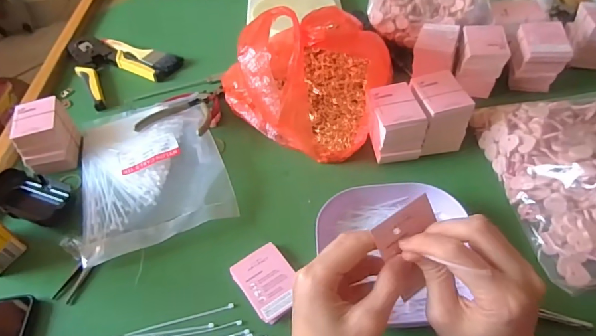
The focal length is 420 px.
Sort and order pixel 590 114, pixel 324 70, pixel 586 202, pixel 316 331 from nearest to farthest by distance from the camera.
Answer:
pixel 316 331, pixel 586 202, pixel 590 114, pixel 324 70

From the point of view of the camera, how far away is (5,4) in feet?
6.54

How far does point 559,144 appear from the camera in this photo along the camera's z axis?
428 millimetres

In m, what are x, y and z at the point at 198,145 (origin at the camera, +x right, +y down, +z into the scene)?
(-0.118, -0.027, 0.499)

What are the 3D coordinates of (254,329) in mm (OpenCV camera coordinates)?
(-38, 142, 371)

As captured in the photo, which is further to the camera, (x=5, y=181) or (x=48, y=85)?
(x=48, y=85)

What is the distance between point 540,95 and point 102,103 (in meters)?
0.60

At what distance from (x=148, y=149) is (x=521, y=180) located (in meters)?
0.41

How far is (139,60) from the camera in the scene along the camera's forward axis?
0.66 meters

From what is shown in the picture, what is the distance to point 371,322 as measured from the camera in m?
0.25

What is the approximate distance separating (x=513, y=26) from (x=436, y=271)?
42.6cm

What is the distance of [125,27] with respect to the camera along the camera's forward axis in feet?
2.48

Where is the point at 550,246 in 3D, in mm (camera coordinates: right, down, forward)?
(234, 72, 389)

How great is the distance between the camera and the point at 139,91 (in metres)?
0.62

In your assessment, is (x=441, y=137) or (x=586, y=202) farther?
(x=441, y=137)

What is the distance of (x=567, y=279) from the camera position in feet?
1.22

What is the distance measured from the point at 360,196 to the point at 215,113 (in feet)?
0.78

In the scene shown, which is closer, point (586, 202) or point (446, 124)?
point (586, 202)

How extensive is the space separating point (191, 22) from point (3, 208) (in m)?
0.46

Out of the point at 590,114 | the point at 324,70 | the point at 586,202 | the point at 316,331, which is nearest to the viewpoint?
the point at 316,331

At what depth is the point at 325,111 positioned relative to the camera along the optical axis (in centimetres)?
55.5

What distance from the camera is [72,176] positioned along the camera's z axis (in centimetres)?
51.6

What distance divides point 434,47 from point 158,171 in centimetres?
36.9
